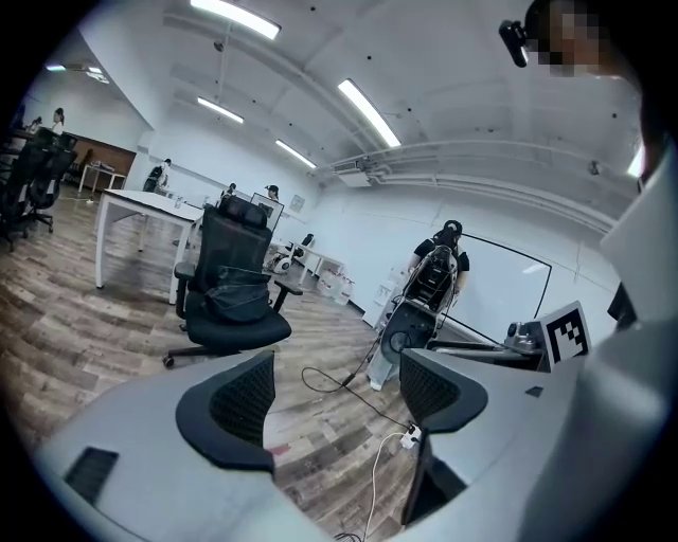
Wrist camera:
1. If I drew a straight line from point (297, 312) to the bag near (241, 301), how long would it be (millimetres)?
1473mm.
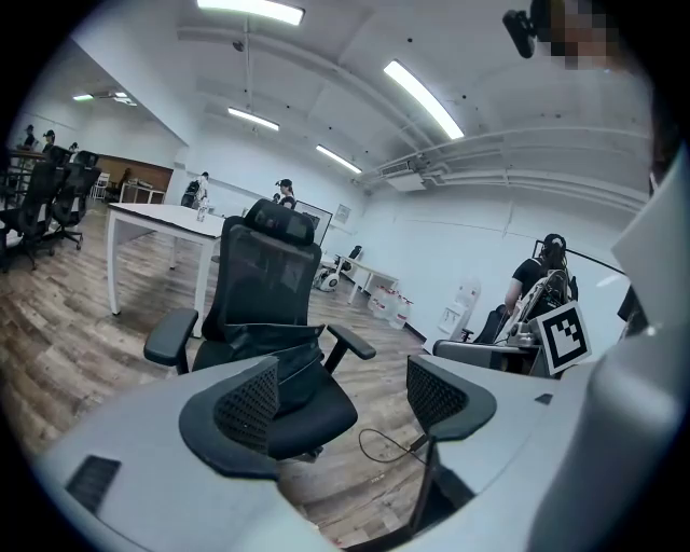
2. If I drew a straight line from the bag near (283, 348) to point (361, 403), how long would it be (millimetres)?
953mm.
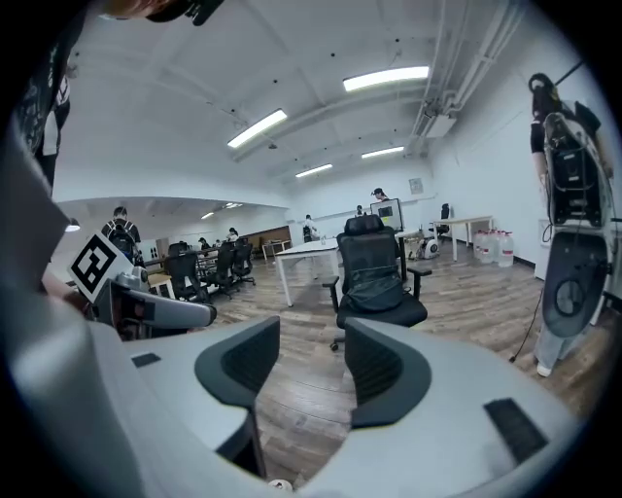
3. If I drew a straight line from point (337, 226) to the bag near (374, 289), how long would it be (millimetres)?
5076mm.
